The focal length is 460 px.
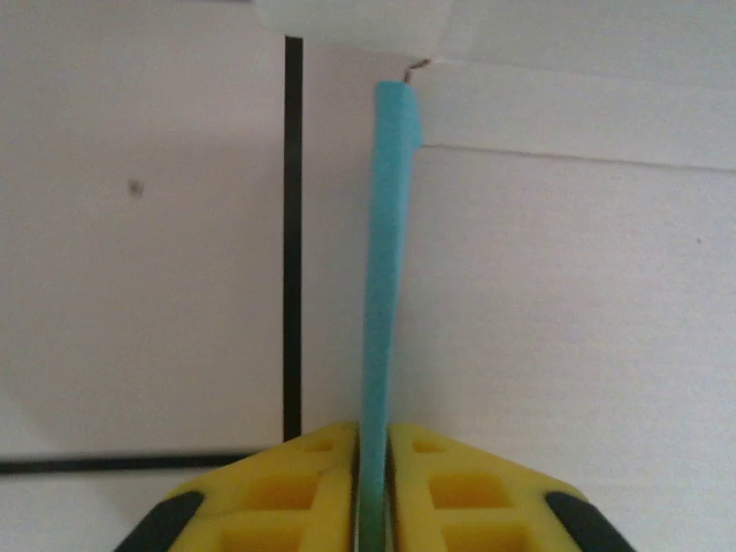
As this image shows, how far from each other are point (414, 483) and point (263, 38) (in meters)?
0.093

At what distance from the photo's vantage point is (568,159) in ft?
0.338

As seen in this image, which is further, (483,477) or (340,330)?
(340,330)

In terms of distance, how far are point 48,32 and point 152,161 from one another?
34 mm

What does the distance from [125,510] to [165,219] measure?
0.196 ft

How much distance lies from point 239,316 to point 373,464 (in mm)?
42

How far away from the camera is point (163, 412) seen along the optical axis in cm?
9.3

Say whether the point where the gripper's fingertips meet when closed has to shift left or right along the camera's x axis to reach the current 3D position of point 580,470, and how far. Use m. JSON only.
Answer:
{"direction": "right", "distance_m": 0.046}

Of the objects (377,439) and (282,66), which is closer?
(377,439)

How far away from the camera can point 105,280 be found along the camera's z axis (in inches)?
3.65

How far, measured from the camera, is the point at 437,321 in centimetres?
9.8

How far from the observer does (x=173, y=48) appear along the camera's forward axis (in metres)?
0.096

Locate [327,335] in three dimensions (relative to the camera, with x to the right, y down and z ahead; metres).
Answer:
(-0.008, 0.012, 0.096)

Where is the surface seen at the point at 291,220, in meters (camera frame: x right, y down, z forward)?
(-0.016, -0.012, 0.097)

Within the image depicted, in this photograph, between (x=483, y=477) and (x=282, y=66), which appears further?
(x=282, y=66)

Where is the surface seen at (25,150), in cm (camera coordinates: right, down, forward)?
(-7.0, -2.6, 9.3)

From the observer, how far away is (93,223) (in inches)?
3.66

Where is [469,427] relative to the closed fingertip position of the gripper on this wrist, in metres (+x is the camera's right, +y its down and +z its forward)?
(0.021, -0.002, 0.004)

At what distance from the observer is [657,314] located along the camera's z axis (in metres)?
0.103

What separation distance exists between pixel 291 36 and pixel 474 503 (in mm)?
98

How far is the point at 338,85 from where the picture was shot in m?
0.099

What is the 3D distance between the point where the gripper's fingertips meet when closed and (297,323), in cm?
2.9

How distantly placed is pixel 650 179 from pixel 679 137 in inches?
0.50

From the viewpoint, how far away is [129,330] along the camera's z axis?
0.093 meters
